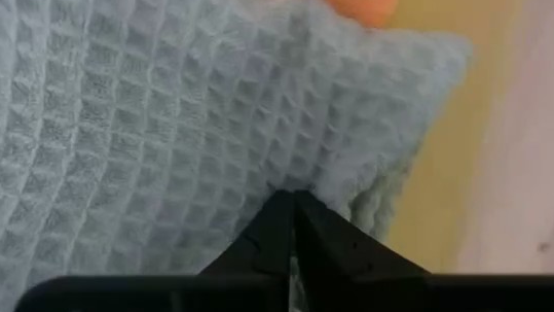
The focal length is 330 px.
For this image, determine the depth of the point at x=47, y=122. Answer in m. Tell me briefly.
From where the picture was taken, the point at x=47, y=122 is about 0.085 meters away.

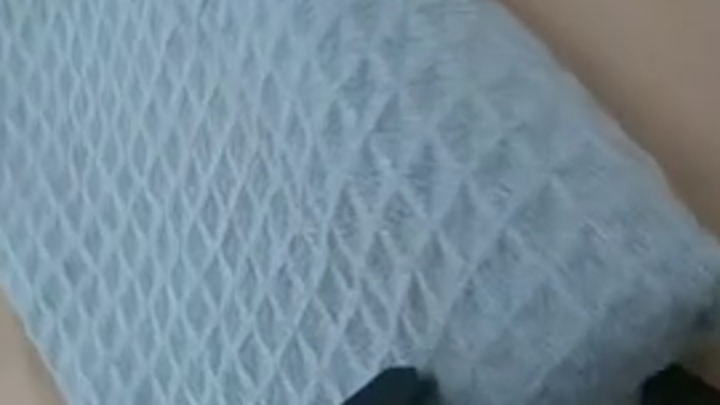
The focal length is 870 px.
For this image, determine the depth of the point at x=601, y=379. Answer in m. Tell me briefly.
From where the picture was taken, the point at x=601, y=379 is about 0.094 meters away.

